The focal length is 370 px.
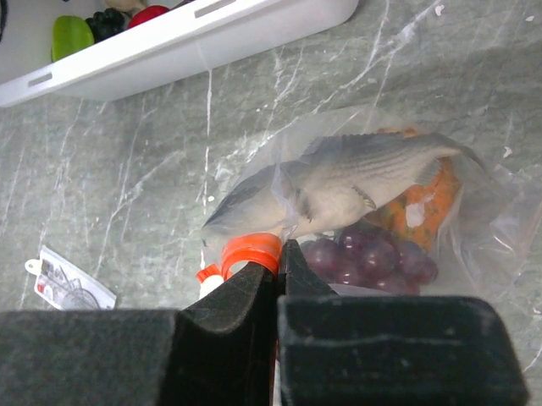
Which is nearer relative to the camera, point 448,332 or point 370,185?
point 448,332

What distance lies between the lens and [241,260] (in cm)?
12.5

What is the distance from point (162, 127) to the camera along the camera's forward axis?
1.609 feet

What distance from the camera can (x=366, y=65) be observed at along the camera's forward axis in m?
0.36

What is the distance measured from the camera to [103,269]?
0.55 meters

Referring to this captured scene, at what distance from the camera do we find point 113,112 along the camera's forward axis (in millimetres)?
531

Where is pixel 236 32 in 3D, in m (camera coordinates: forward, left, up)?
(0.340, 0.031, 0.158)

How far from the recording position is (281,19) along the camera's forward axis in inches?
12.91

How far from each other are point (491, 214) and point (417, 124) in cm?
10.6

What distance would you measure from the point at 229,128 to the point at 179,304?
23.4cm

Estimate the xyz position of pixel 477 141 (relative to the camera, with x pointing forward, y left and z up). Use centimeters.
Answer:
(32.0, -18.7, 5.6)

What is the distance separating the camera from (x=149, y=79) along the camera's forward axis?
1.446ft

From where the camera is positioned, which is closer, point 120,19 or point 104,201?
point 120,19

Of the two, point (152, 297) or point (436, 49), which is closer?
point (436, 49)

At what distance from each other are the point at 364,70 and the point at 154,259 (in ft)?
1.16

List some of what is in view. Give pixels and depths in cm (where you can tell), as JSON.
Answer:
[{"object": "orange pineapple", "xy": [429, 203]}, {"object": "clear zip-top bag", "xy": [488, 212]}, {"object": "grey fish", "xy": [336, 181], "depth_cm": 18.8}]

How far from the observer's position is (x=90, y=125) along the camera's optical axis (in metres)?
0.55

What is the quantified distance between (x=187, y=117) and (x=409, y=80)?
269 mm
